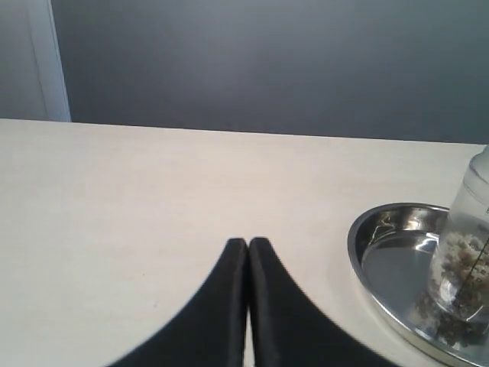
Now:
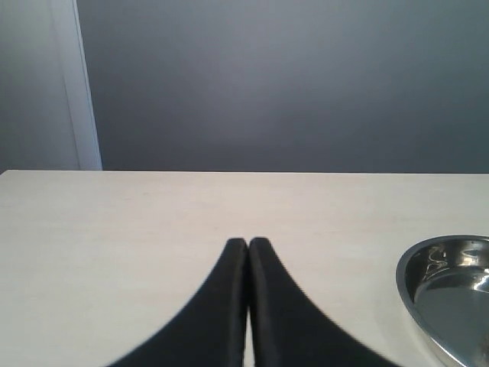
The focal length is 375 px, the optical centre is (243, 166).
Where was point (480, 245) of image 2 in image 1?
[425, 212]
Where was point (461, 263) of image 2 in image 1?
[407, 227]
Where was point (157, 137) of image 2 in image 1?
[128, 87]
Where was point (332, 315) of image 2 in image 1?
[289, 272]
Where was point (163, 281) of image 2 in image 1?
[133, 238]
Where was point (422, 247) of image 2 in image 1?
[373, 213]
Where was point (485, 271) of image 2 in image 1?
[427, 234]
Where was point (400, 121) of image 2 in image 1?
[370, 84]
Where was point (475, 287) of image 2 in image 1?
[417, 248]
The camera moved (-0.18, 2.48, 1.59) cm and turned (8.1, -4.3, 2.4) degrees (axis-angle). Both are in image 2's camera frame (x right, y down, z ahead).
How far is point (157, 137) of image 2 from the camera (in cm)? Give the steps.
Same point in image 1: (128, 87)
Lens distortion: small
Without the rotation = (128, 87) rotated by (-8.1, 4.3, -2.4) degrees = (158, 146)
Shift in y = 146 - 137 = 9 px, too small to triangulate
Depth by eye ≈ 98.0 cm
